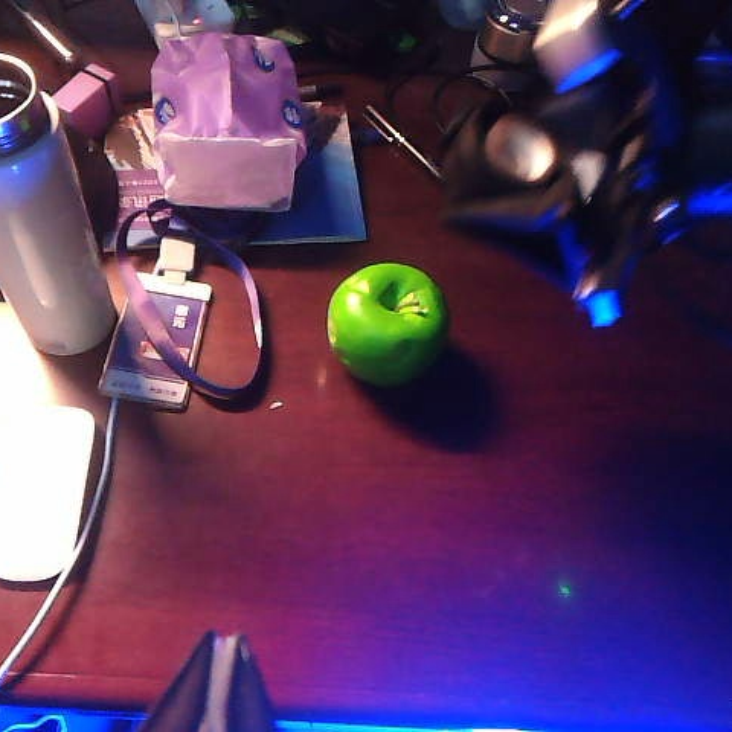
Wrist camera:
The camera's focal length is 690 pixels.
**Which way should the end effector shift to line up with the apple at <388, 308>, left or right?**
right

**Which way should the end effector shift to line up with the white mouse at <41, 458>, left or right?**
left

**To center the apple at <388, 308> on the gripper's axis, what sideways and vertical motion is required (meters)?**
0.069 meters right and 0.104 meters down

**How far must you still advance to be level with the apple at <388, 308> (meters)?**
0.346 meters

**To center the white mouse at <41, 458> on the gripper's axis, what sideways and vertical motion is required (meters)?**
0.151 meters left and 0.184 meters down

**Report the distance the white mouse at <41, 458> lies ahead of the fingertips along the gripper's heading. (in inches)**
11.4 inches

